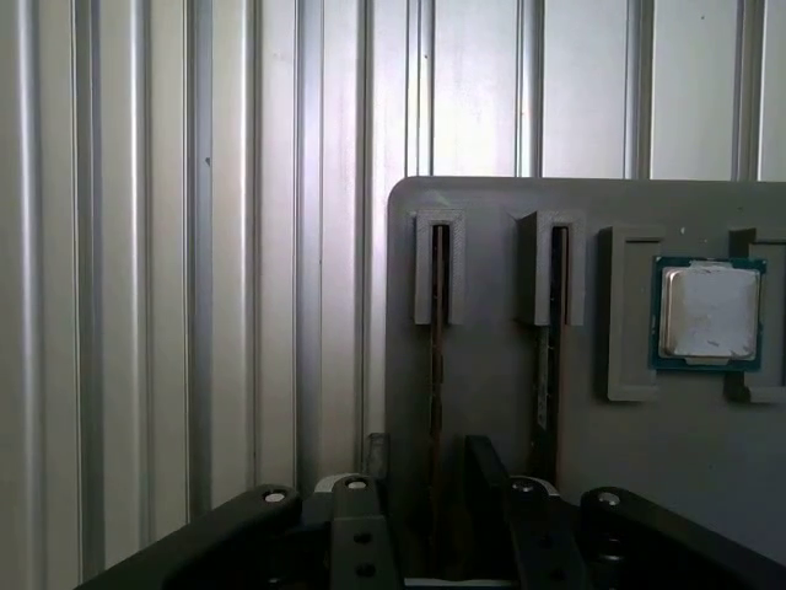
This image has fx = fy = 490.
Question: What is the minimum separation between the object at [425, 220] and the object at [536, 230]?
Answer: 19 millimetres

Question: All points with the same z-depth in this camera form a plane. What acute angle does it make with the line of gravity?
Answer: 89°

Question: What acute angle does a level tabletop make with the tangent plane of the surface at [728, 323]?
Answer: 2°

